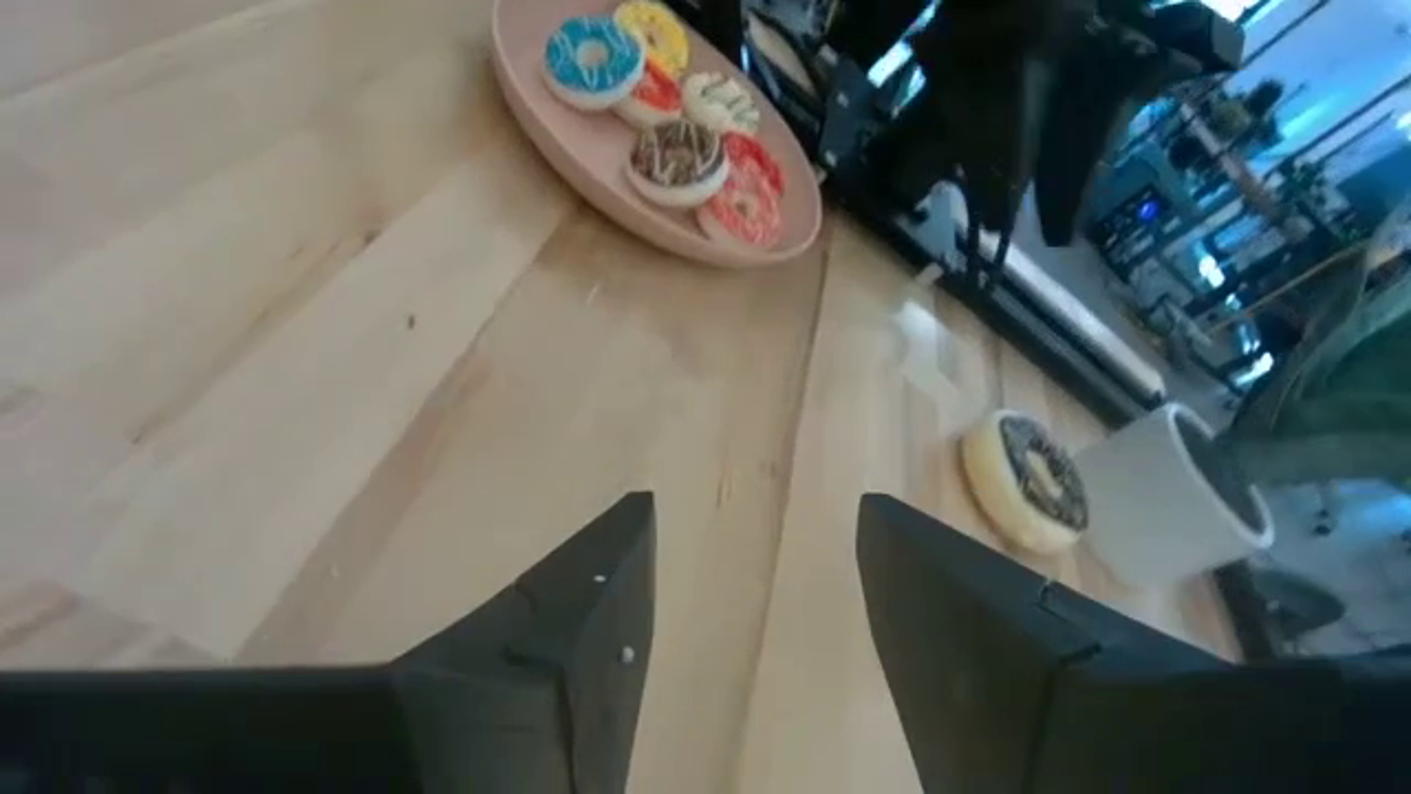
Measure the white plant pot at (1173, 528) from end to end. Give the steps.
Physical span ≈ 9.1 cm
Endpoints: (1126, 429), (1203, 570)
Apparent span = √((1203 - 1126)² + (570 - 429)²) = 161 px
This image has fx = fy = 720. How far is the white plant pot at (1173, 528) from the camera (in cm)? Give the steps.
Depth = focal length · physical span / apparent span = 720 · 9.1 / 161 = 40.7 cm
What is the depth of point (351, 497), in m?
0.197
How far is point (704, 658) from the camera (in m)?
0.236
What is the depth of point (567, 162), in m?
0.311
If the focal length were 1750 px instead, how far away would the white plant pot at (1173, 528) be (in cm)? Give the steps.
Depth = focal length · physical span / apparent span = 1750 · 9.1 / 161 = 98.9 cm
